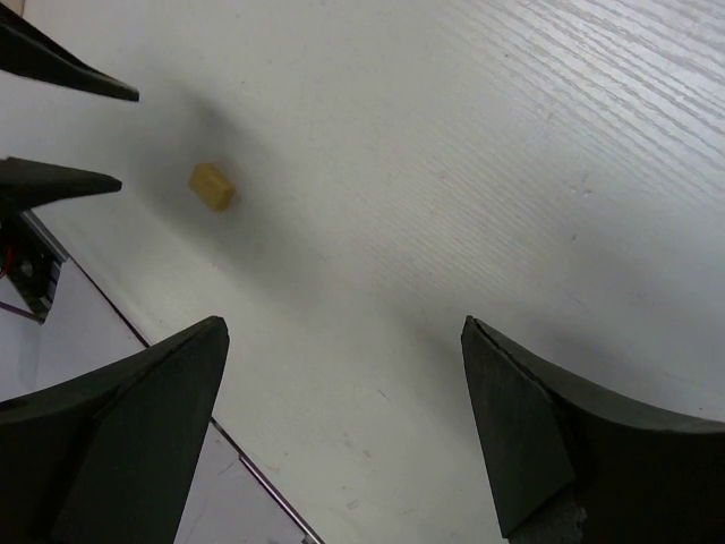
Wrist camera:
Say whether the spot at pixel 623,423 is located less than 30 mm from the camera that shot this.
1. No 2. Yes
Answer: 1
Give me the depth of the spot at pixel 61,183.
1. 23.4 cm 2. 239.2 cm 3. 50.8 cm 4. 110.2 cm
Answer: 1
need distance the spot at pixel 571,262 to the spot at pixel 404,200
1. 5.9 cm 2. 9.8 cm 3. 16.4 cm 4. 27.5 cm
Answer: 2
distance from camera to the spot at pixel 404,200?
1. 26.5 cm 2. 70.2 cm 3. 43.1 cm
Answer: 1
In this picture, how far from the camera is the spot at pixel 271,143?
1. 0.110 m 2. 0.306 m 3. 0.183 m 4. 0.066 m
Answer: 2
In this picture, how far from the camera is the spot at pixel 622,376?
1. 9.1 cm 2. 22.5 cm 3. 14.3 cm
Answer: 2
